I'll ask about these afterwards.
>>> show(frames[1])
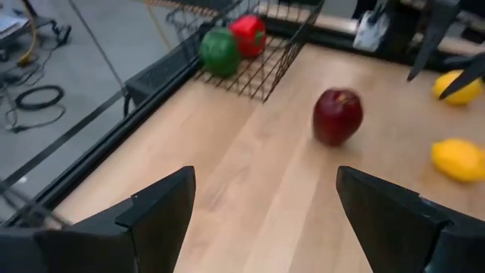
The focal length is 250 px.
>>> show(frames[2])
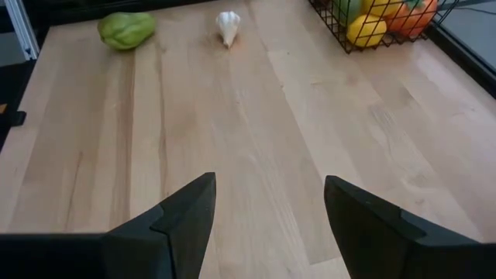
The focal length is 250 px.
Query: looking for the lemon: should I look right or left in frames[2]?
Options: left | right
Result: right
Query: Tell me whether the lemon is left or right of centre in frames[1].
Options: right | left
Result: right
